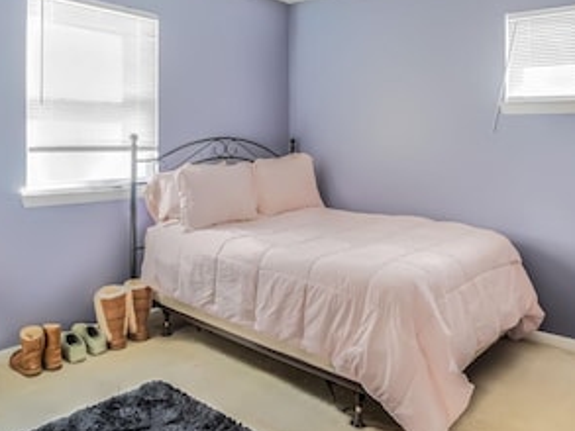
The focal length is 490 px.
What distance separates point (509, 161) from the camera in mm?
3153

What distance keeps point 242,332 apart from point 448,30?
245 cm

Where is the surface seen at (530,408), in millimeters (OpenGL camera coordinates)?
(1172, -898, -2446)

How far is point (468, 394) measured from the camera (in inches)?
89.9

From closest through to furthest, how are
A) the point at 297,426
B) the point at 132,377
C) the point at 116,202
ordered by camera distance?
the point at 297,426 → the point at 132,377 → the point at 116,202

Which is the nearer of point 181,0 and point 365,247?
point 365,247

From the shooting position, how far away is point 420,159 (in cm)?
361

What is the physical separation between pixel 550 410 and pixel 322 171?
2.48 metres

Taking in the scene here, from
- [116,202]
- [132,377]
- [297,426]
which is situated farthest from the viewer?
[116,202]

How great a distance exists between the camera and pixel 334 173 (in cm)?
423

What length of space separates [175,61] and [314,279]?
2065 millimetres

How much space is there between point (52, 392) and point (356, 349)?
155 centimetres

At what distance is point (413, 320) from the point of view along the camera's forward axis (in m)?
2.13

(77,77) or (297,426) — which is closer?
(297,426)

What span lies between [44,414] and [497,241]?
2481 millimetres

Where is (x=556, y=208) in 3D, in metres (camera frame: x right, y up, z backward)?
(1.69, 0.06, -3.00)

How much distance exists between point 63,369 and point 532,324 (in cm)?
272

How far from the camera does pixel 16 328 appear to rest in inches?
119

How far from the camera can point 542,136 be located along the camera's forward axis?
2.99 m

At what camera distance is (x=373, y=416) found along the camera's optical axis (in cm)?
242

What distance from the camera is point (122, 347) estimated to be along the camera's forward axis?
10.5ft

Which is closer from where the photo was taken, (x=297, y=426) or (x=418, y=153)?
(x=297, y=426)

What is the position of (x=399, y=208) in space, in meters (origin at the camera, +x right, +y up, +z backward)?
(0.88, 0.08, -3.80)
